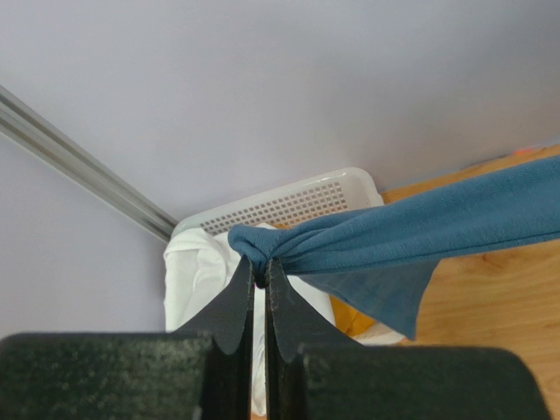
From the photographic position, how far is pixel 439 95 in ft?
1.631

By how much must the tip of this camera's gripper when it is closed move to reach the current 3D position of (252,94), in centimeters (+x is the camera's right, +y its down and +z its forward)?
(-2.6, -16.0, 30.9)

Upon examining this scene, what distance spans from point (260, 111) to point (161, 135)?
0.445 feet

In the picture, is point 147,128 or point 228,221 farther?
point 228,221

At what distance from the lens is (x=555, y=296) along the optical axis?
20.21 inches

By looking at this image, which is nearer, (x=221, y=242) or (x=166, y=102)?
(x=166, y=102)

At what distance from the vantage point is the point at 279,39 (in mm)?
400

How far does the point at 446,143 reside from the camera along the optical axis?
0.584 metres

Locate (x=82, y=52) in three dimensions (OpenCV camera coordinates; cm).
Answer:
(-20.5, -16.3, 38.2)

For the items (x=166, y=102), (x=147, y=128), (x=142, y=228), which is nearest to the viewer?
(x=166, y=102)

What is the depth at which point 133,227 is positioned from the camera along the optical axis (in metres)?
0.604

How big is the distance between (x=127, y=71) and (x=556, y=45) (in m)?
0.492

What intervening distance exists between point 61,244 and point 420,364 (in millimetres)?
514

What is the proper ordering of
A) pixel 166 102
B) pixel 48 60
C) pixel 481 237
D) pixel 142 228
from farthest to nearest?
pixel 142 228 → pixel 166 102 → pixel 48 60 → pixel 481 237

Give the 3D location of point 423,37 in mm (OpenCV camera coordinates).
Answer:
(157, -189, 421)

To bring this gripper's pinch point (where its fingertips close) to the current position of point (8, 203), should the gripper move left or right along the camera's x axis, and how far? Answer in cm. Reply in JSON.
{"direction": "left", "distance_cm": 29.3}

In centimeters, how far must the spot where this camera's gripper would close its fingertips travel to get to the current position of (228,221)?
50.7

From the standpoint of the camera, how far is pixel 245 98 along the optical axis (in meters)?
0.462

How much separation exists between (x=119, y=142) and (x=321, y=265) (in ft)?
1.430

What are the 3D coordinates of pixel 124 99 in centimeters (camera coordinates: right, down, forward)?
(-18.4, -13.0, 43.9)

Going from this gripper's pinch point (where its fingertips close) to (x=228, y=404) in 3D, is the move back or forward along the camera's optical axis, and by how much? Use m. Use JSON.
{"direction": "back", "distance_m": 0.095}

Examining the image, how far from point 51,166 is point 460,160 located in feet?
1.989

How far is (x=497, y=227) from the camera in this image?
0.456 feet

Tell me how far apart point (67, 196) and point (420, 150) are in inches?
20.20

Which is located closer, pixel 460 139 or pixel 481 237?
pixel 481 237

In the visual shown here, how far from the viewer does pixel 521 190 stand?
0.140 metres

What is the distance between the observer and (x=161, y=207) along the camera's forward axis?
0.640 m
